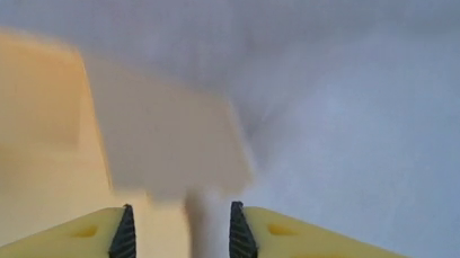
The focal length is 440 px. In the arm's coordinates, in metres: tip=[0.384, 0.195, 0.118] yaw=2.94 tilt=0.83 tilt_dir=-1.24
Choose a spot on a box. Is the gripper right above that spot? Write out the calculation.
Box: at (34, 119)
Spot straight below the gripper: (305, 198)
Error right in the image ~ -0.073 m
Error up in the image ~ 0.030 m
Image right, in the arm's axes = (cos(yaw), sin(yaw)) = (cos(2.94), sin(2.94)) = (-0.980, 0.200)
Image up, in the arm's axes = (-sin(yaw), cos(yaw)) = (-0.200, -0.980)
Move = error right * image right + error up * image up = -0.073 * (-0.980, 0.200) + 0.030 * (-0.200, -0.980) = (0.066, -0.044) m
Goal = tip + move = (0.384, 0.195) + (0.066, -0.044) = (0.450, 0.151) m
Distance to move = sqrt(0.066**2 + (-0.044)**2) = 0.079 m
Lined up (within 0.02 m)? 0.079 >= 0.02, so no
